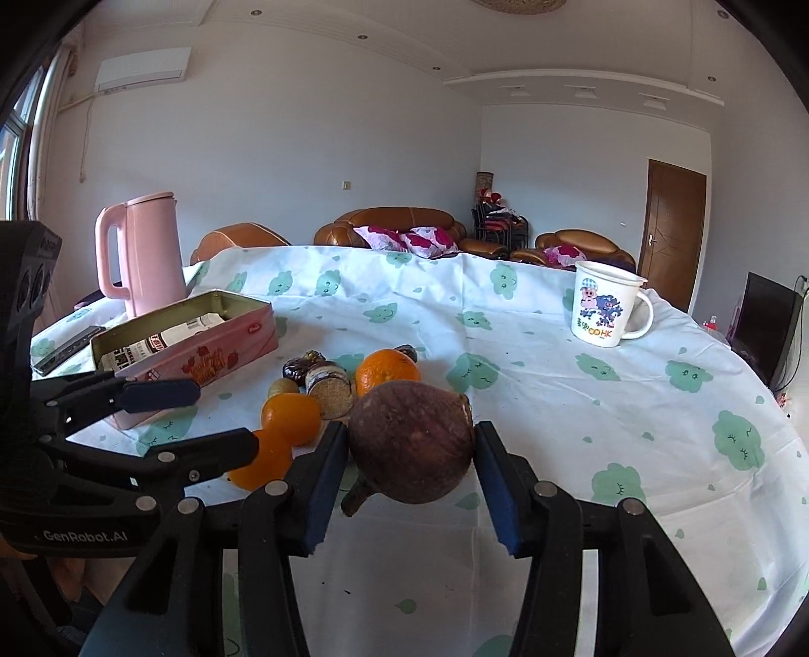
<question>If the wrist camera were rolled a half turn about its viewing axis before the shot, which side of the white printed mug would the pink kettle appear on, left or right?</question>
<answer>right</answer>
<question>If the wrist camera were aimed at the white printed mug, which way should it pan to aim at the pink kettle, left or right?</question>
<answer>left</answer>
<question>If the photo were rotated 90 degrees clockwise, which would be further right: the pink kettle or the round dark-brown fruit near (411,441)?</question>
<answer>the pink kettle</answer>
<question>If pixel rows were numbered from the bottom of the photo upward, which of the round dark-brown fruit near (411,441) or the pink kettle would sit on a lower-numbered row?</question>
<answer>the round dark-brown fruit</answer>
